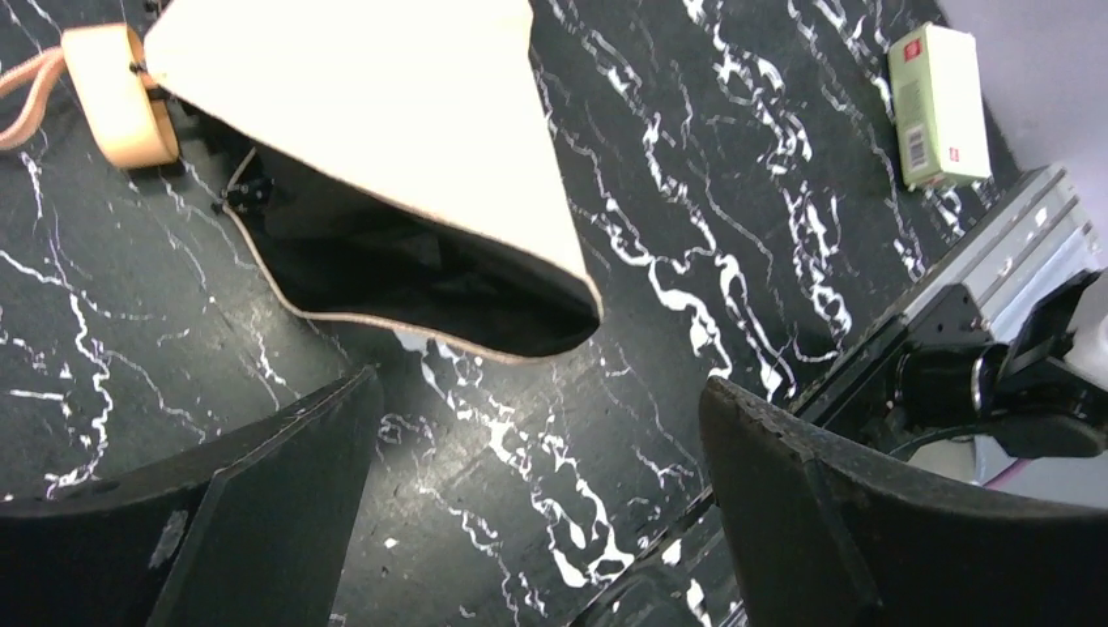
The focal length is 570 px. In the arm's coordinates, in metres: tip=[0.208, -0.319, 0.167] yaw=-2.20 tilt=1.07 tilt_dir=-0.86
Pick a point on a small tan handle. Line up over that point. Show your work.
Small tan handle: pixel (102, 48)
Going straight down, the gripper lands at: (423, 393)
Gap right in the picture ≈ -0.137 m
Gap up in the picture ≈ 0.130 m
Picture right, in the arm's axes = (cos(yaw), sin(yaw)) = (cos(-2.20), sin(-2.20)) = (-0.589, -0.808)
Picture up, in the arm's axes = (-sin(yaw), cos(yaw)) = (0.808, -0.589)
Move = gap right × picture right + gap up × picture up = -0.137 × (-0.589, -0.808) + 0.130 × (0.808, -0.589) = (0.186, 0.034) m
New position = tip + move = (0.208, -0.319) + (0.186, 0.034) = (0.394, -0.285) m
Length of the move = √(0.186² + 0.034²) = 0.189 m
Already lined up (within 0.02 m)? 0.189 ≥ 0.02, so no
